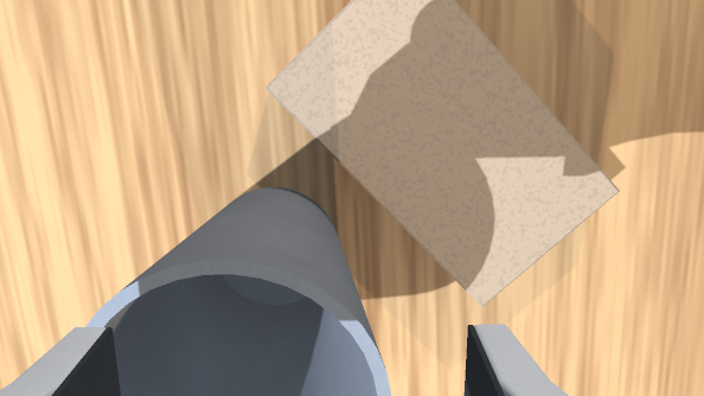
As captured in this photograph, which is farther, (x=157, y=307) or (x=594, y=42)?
(x=594, y=42)

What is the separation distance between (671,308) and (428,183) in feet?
0.394

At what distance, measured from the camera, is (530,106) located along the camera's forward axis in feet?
0.636

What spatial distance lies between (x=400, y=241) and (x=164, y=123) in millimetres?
98

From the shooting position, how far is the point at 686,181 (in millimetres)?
224

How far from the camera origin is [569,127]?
0.711ft

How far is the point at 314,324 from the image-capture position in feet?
0.671

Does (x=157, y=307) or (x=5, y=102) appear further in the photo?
(x=5, y=102)

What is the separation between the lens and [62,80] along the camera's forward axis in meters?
0.207

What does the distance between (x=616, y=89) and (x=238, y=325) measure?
0.528 ft

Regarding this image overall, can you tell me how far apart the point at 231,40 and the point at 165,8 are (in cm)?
2.5

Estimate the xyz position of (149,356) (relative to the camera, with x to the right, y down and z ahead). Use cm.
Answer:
(-5.6, 4.3, 16.0)

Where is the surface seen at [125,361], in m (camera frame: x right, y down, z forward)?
(-0.057, 0.041, 0.146)

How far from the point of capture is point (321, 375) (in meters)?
0.176

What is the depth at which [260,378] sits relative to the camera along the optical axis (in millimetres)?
186

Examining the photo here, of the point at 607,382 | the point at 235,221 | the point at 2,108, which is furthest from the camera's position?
the point at 607,382

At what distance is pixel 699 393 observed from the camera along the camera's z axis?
0.813 feet

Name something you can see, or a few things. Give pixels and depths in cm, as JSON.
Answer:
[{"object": "box", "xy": [442, 134], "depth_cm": 19.5}, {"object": "cup", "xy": [248, 319], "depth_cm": 21.5}]
